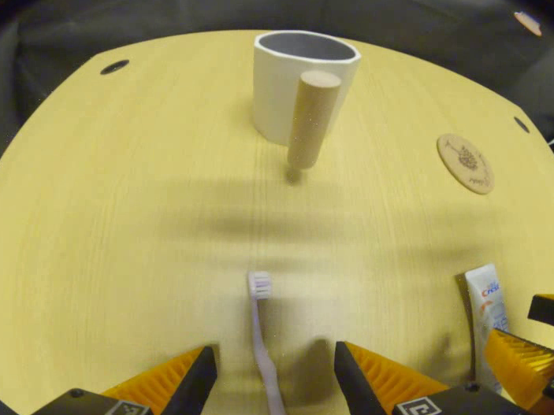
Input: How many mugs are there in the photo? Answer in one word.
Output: One
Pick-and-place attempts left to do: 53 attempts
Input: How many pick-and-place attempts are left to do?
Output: There are 53 attempts left to do.
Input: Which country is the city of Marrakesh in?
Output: Morocco
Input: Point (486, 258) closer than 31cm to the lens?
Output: yes
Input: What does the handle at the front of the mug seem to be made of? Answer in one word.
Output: Wood
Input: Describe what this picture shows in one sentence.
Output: A gripper with orange and black fingers is above a pale table holding a toothbrush, a white mug with a light brown handle, a small round disc and a white tube.
